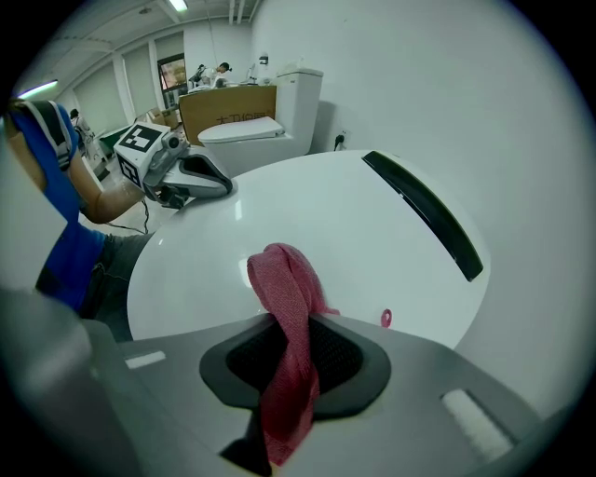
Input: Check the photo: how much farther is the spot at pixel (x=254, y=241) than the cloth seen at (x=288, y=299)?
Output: 0.063 m.
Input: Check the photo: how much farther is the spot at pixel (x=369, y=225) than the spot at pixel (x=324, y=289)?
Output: 0.040 m.
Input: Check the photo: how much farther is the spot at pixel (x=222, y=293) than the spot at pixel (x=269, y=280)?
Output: 0.022 m.
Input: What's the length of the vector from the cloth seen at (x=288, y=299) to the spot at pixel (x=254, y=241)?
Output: 0.086 m.
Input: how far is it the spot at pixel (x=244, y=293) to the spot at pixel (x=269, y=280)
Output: 0.043 m.
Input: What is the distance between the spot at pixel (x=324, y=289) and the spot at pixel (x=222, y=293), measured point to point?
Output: 0.102 m.
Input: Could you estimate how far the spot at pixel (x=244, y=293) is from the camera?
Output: 0.127 m.
